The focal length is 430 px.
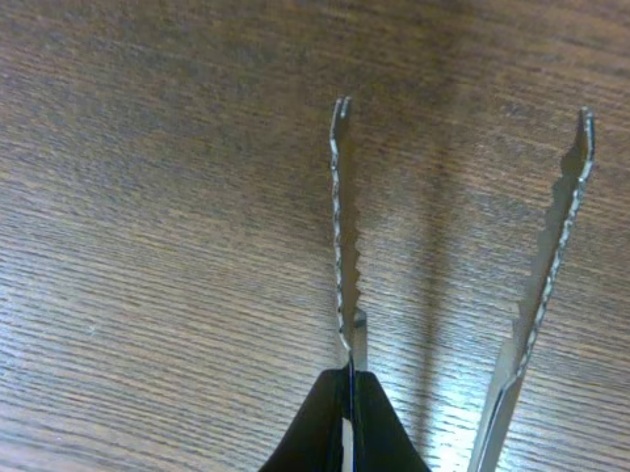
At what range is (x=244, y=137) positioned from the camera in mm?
122

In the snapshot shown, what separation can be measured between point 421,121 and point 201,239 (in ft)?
0.239

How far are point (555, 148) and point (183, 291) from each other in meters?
0.117

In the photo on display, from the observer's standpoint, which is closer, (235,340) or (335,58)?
(335,58)

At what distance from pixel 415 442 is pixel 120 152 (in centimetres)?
12.9

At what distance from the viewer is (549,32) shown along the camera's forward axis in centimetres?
10.6

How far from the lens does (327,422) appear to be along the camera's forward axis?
68 mm

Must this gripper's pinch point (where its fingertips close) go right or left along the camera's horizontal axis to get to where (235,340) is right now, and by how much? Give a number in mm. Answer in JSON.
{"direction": "left", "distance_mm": 31}

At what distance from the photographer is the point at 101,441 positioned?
0.498 ft

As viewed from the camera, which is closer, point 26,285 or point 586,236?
point 586,236

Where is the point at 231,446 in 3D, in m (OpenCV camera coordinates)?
(-0.028, 0.071, 0.146)

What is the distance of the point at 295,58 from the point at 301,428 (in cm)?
9.2

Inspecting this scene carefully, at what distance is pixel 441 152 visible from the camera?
0.116 meters

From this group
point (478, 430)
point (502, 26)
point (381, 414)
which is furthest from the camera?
point (478, 430)

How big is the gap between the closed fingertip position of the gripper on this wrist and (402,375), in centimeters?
4.5

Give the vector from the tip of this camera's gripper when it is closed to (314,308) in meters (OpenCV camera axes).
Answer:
(-0.006, -0.012, 0.036)

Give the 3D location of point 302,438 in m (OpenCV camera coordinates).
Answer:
(-0.002, 0.030, 0.064)

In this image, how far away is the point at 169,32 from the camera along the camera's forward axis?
11.8 centimetres

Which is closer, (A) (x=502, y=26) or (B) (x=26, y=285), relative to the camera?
(A) (x=502, y=26)

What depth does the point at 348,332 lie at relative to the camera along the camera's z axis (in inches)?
5.18

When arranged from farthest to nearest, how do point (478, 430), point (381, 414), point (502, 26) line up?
point (478, 430), point (502, 26), point (381, 414)

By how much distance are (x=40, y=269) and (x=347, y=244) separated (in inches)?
3.82

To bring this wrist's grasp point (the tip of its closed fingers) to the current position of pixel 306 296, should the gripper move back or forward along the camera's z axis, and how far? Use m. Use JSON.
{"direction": "forward", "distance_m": 0.036}

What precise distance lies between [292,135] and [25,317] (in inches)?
4.16

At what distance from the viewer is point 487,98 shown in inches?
4.41

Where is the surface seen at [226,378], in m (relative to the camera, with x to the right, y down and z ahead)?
(-0.028, 0.046, 0.140)

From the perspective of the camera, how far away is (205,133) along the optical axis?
123 millimetres
